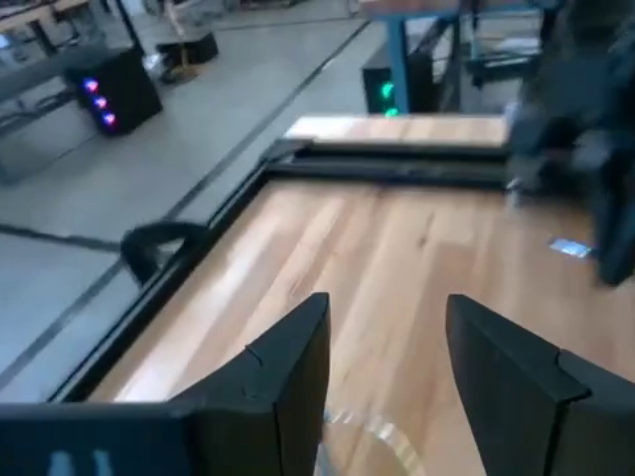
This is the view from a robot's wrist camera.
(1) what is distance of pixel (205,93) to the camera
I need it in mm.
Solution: 3411 millimetres.
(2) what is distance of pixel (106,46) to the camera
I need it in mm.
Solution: 3172 millimetres.
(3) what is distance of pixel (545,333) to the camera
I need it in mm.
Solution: 308 millimetres.
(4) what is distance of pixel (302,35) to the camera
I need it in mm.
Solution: 4076 millimetres.
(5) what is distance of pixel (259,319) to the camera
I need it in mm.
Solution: 392 millimetres.
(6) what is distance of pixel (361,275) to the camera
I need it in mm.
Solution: 405 millimetres.
